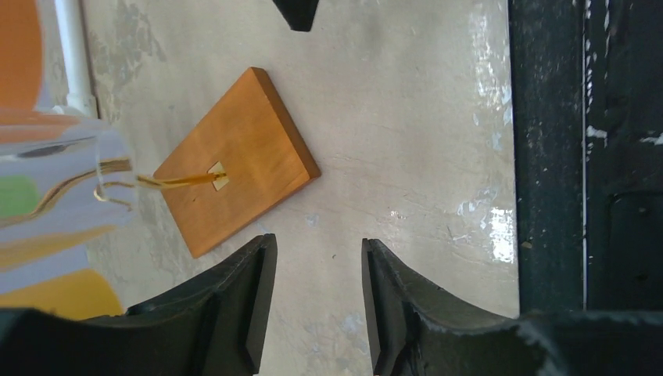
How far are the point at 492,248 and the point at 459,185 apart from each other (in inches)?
2.11

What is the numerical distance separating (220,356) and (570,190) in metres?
0.234

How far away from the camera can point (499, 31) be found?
22.6 centimetres

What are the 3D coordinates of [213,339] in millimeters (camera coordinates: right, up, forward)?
(-29, -36, 80)

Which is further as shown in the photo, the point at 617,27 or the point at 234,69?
the point at 234,69

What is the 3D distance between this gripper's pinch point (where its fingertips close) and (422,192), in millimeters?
148

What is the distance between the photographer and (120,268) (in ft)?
1.751

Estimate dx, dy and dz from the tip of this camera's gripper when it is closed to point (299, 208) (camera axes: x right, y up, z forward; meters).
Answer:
(-0.028, 0.005, 0.187)

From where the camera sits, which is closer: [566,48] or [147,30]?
[566,48]

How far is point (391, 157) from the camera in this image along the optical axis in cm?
28.0

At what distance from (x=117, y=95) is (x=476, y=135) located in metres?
0.458

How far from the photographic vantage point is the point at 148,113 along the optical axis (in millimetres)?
427

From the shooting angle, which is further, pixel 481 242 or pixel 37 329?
pixel 481 242

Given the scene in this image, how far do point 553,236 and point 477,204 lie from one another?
0.177 ft

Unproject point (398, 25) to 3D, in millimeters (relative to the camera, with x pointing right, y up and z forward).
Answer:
(48, 125, 257)

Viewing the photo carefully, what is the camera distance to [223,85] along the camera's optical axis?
1.167ft

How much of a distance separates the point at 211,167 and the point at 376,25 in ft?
0.709

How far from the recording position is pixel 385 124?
0.908ft

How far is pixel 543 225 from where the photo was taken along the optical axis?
0.770ft

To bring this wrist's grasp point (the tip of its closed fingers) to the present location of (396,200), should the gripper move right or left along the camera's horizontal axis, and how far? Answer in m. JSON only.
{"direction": "right", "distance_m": 0.058}

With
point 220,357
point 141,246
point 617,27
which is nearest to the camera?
point 220,357

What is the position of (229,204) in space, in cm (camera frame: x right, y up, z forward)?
(-11.2, -1.5, 35.4)

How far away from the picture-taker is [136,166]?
18.15 inches

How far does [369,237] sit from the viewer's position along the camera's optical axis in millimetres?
303

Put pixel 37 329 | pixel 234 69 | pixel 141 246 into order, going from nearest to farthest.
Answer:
pixel 37 329 < pixel 234 69 < pixel 141 246

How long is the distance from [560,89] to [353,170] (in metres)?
0.161

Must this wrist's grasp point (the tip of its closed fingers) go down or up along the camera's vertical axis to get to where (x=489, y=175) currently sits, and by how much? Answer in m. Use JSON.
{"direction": "up", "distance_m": 0.035}
